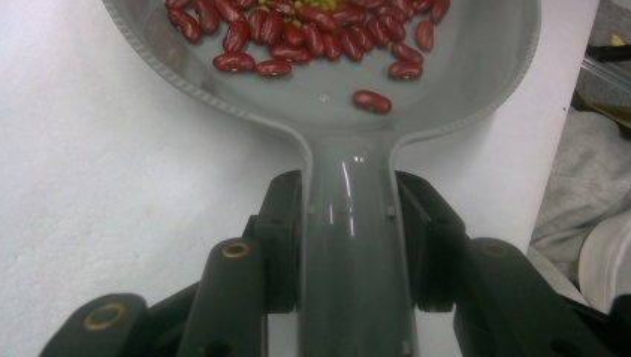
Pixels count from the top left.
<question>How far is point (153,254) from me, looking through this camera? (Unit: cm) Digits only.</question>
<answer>10.9</answer>
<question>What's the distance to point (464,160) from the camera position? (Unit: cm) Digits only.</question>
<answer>14.2</answer>
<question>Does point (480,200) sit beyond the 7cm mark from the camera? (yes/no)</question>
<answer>Yes</answer>
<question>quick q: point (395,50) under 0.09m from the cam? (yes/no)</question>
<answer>No</answer>
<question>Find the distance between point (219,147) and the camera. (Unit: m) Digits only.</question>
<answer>0.125</answer>
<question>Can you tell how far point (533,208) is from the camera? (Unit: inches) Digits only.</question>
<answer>5.6</answer>
